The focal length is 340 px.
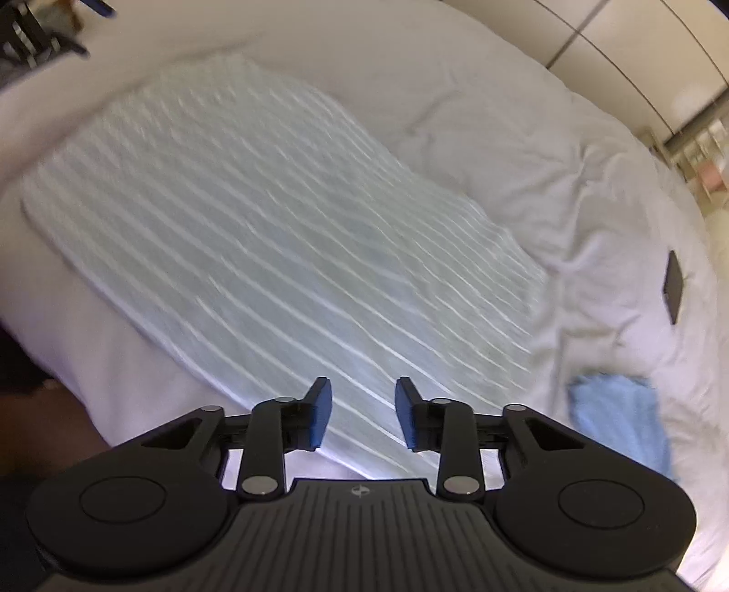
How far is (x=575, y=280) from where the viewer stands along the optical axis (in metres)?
0.408

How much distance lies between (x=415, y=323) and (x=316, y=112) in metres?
0.272

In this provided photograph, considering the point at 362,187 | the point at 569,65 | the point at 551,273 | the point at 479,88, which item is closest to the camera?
the point at 362,187

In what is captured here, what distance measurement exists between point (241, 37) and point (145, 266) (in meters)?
0.406

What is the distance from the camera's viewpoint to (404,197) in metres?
0.335

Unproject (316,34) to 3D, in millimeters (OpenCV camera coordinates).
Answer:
(-71, -457, 428)

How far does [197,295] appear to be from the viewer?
215 millimetres

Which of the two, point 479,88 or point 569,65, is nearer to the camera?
point 479,88

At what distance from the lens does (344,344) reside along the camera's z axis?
23.7 centimetres

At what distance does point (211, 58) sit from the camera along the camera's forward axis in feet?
1.057

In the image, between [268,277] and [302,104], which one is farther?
[302,104]

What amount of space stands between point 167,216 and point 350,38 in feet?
1.566

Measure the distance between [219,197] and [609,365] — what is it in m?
0.488

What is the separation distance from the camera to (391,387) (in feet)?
0.783

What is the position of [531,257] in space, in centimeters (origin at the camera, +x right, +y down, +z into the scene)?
(22.2, -6.7, 39.8)

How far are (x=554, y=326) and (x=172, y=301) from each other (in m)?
0.391

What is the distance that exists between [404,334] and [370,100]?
334 millimetres

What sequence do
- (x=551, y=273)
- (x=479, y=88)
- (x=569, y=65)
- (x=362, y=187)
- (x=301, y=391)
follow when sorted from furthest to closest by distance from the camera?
(x=569, y=65) → (x=479, y=88) → (x=551, y=273) → (x=362, y=187) → (x=301, y=391)

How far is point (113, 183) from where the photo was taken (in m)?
0.218

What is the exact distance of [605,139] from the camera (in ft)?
1.831

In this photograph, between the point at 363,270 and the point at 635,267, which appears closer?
the point at 363,270

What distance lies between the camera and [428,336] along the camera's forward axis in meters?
0.266

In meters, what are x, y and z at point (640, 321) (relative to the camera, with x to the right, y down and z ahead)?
(0.454, 0.019, 0.412)
